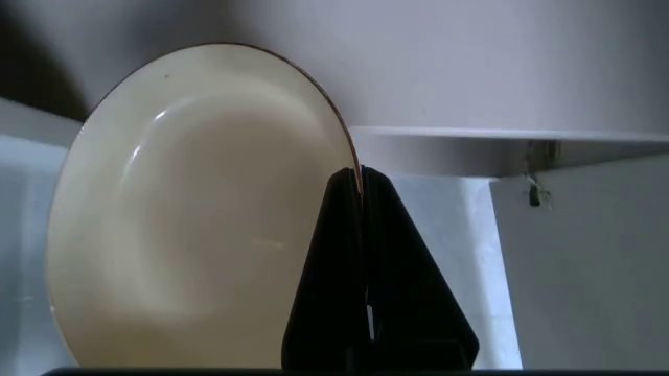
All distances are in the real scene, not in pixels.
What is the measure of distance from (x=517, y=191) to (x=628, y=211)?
168mm

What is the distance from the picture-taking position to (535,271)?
16.35 inches

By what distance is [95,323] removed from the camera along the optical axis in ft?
0.443

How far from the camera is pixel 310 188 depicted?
0.149m

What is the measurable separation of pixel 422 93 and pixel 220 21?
0.122 m

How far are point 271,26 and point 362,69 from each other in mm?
57

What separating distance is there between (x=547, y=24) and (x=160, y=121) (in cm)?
20.9

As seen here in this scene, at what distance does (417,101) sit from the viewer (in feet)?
0.618

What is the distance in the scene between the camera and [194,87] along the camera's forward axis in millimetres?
152

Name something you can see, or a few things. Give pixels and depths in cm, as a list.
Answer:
- small bowl (199, 198): 15.8 cm

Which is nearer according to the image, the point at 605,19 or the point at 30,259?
the point at 605,19

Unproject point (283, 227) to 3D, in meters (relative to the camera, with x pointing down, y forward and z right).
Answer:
(0.018, 0.152, -0.022)

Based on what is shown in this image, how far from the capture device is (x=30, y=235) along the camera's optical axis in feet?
2.075

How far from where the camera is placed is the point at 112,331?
13.6 centimetres

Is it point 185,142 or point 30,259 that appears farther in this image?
point 30,259

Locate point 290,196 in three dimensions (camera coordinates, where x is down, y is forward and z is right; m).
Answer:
(0.004, 0.151, -0.020)

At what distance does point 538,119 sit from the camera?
0.185 meters
